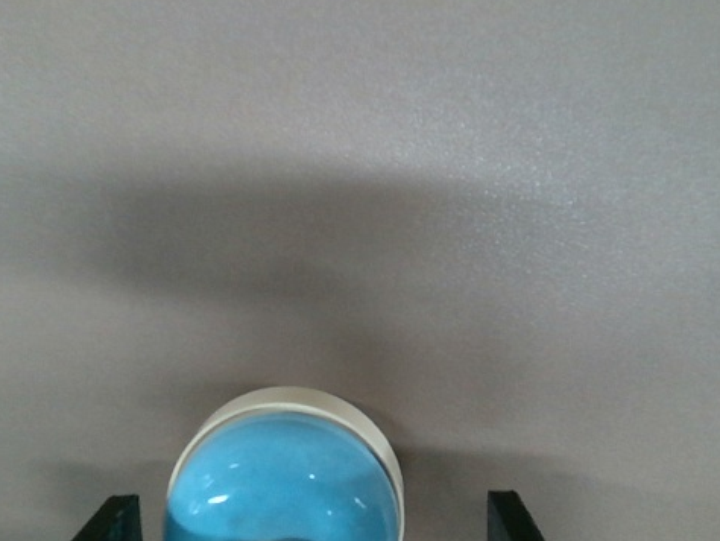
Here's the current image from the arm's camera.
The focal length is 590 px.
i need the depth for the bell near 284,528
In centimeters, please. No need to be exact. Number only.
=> 13
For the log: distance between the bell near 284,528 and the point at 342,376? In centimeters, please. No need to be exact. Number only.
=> 4
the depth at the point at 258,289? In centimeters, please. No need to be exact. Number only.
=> 16
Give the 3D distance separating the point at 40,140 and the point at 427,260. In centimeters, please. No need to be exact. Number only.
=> 11
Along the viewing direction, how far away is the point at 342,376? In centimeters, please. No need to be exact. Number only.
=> 16
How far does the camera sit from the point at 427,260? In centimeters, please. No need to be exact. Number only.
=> 15
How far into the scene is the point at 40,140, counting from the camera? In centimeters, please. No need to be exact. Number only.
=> 15
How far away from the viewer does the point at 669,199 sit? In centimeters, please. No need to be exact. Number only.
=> 15
